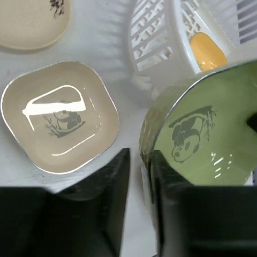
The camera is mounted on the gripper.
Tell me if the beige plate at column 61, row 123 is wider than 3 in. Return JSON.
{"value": true}

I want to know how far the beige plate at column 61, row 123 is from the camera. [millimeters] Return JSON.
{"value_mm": 320}

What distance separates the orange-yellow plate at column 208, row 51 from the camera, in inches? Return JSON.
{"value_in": 19.0}

